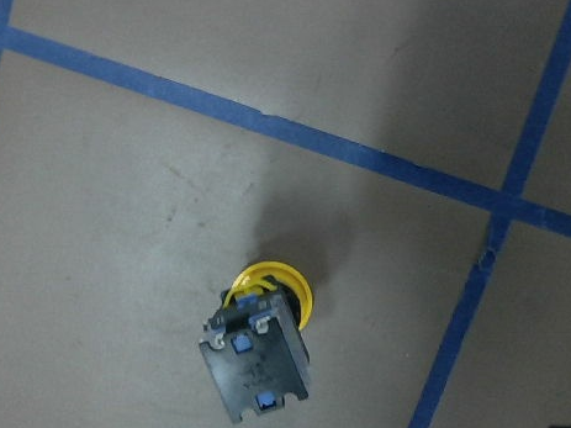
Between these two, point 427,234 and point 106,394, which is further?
point 106,394

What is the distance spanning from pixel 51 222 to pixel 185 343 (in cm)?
7.9

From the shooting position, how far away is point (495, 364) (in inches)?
10.15

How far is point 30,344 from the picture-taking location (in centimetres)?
26.8

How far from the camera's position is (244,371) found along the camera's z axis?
0.183 m

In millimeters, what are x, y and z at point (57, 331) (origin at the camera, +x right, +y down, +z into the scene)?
(-104, 54, 266)

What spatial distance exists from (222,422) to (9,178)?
146mm

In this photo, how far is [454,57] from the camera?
0.760ft

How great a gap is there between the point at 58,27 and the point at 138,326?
0.131 meters

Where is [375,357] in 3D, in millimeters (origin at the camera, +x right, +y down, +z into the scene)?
(42, 66, 260)

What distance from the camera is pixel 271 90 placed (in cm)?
24.0

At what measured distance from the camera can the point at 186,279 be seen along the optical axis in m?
0.259

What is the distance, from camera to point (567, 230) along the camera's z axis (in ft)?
0.797

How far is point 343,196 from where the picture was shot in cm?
24.8

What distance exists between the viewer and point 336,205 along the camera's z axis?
24.9cm

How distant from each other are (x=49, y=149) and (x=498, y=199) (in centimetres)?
19.3

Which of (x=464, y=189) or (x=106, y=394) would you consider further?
(x=106, y=394)

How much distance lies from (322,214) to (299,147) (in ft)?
0.101

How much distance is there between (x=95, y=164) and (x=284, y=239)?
8.6 cm

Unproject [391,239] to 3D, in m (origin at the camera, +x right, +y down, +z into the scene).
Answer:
(0.047, 0.011, 0.249)
